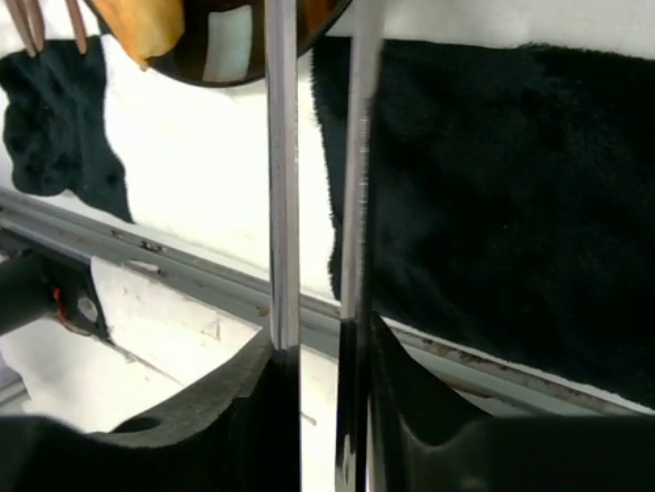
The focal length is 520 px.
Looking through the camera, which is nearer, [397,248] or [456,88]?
[456,88]

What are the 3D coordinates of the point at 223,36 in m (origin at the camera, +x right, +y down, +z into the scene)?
(-0.040, -0.081, 0.204)

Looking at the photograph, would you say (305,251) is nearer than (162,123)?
Yes

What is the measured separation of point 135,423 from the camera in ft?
0.241

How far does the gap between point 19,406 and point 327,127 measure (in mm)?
760

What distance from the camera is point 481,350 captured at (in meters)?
0.193

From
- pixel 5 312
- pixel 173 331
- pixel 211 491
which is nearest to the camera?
pixel 211 491

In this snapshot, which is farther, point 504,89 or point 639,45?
point 504,89

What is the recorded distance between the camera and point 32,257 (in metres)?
0.488

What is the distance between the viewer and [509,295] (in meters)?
0.175

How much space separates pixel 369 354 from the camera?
0.121 m

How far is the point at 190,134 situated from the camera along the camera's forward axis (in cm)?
26.1

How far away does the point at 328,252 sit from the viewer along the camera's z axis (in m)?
0.229

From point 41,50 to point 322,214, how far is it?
0.231m

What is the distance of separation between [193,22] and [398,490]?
0.676ft

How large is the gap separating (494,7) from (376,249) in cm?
9.7

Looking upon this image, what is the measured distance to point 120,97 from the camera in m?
0.288

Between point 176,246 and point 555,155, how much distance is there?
24.5 cm

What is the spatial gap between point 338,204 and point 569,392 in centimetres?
11.5

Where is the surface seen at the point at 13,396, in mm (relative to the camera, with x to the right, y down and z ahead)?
(-450, 217, 748)

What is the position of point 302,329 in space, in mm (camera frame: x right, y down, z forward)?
(-13, 45, 277)

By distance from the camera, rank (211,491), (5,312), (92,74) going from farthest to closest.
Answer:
(5,312), (92,74), (211,491)

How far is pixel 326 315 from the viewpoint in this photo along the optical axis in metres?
0.258
